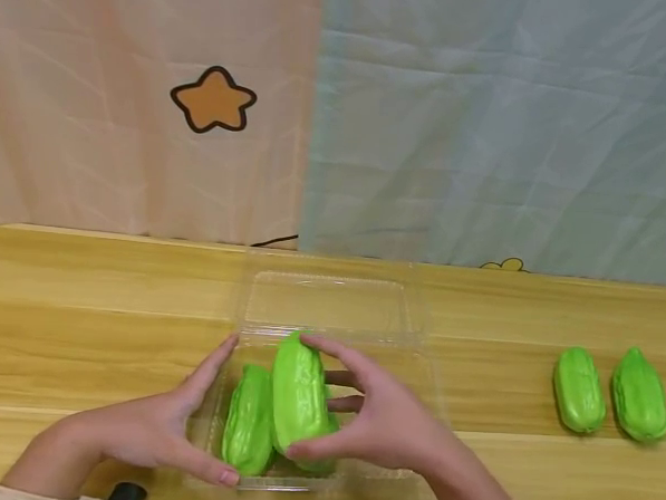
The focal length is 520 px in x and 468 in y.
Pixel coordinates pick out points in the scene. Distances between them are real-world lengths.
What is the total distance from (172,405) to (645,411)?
0.474 m

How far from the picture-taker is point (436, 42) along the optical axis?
52.4 centimetres

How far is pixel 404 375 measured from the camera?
54.2 centimetres

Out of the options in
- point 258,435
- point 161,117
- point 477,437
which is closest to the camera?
point 258,435

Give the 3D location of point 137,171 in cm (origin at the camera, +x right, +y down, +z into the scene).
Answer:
(-23.3, -10.3, 66.3)

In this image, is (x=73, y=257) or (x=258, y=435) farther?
(x=73, y=257)

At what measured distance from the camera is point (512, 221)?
2.254 feet

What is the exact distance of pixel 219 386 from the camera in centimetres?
49.1

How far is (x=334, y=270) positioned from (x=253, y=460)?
0.314 meters

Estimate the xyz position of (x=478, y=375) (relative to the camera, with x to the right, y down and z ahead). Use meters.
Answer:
(0.170, 0.161, 0.581)

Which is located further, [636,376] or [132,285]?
[132,285]

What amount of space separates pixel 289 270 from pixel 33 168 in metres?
0.326

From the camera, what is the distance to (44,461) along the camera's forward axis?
14.71 inches

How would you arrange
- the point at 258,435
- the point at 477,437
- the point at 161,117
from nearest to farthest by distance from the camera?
the point at 258,435 → the point at 477,437 → the point at 161,117

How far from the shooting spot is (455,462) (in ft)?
1.153

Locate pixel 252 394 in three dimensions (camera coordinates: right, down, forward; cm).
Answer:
(-7.4, 15.0, 48.4)

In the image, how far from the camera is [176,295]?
0.638 meters

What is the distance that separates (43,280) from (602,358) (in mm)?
683

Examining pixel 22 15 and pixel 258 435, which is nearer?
pixel 258 435

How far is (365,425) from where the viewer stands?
0.369 m

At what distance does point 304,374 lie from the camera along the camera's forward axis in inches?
16.81

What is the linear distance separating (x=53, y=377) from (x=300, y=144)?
381mm

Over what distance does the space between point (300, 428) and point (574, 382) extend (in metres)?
0.319
